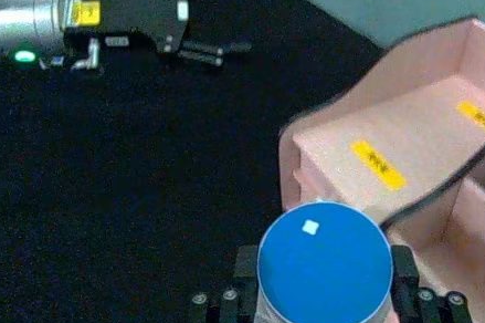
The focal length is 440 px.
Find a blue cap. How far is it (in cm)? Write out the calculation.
Pixel: (324, 270)
Endpoints: (257, 267), (391, 267)
Size in pixels = 391 - 257 = 134 px
Real size ≈ 4.6 cm
Depth = focal length * real size / size in pixels = 440 * 4.6 / 134 = 15.1 cm
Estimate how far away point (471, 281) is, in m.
0.278
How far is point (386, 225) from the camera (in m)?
0.251
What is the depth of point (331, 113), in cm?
33.7
